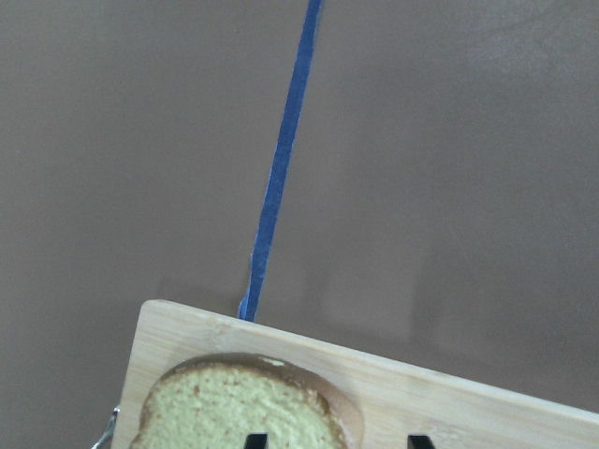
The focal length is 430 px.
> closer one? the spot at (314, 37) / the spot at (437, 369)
Looks like the spot at (437, 369).
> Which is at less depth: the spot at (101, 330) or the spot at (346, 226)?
The spot at (346, 226), by the look of it.
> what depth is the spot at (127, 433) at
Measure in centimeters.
Roughly 22.9 centimeters from the viewpoint.
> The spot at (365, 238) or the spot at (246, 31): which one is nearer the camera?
The spot at (365, 238) is in front.
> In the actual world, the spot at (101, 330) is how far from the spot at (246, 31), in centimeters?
About 19.9 centimeters.
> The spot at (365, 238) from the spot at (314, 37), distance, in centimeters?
Estimated: 11.6 centimeters.
